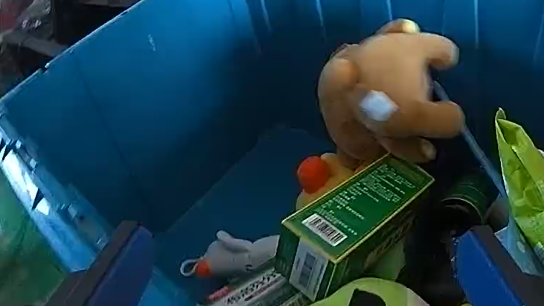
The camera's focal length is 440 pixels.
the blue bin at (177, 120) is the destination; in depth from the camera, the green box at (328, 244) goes farther
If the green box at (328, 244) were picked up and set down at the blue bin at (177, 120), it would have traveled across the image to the left.
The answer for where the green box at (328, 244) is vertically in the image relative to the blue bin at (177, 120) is down.
